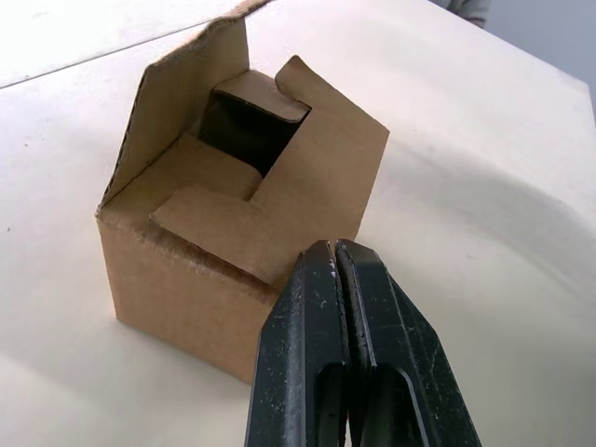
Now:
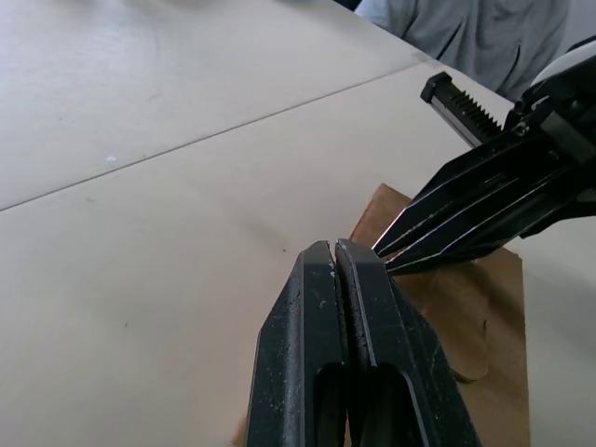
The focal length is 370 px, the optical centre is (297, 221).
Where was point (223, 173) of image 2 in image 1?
[115, 91]
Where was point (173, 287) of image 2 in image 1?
[58, 195]
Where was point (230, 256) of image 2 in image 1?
hidden
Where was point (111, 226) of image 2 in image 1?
out of view
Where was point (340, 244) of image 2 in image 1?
on the gripper
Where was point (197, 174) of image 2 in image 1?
[87, 93]
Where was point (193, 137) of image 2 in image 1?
[81, 57]
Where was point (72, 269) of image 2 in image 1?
out of view
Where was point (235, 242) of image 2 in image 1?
hidden
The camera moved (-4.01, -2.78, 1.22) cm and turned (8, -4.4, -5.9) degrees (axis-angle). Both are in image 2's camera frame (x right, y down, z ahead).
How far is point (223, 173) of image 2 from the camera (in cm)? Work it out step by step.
In image 1: (115, 91)
Lens distortion: small
With the camera's turn undone = (115, 91) rotated by (-8, 4.4, 5.9) degrees = (166, 135)
Disparity in x = 166 - 223 = -57 px
Pixels from centre = 166 - 297 = -131 px
Depth = (focal length * move right - pixels from centre * move ahead) / disparity = (370 * (-4.01) - (-131) * 1.22) / (-57) = (-1483.7 - (-159.82)) / (-57) = -1323.88 / (-57) = 23.2 cm
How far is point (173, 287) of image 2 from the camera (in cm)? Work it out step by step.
In image 1: (58, 195)
Lens distortion: small
With the camera's turn undone = (58, 195) rotated by (-8, 4.4, 5.9) degrees = (98, 225)
Disparity in x = 98 - 173 = -75 px
Pixels from centre = 98 - 297 = -199 px
Depth = (focal length * move right - pixels from centre * move ahead) / disparity = (370 * (-4.01) - (-199) * 1.22) / (-75) = (-1483.7 - (-242.78)) / (-75) = -1240.92 / (-75) = 16.5 cm
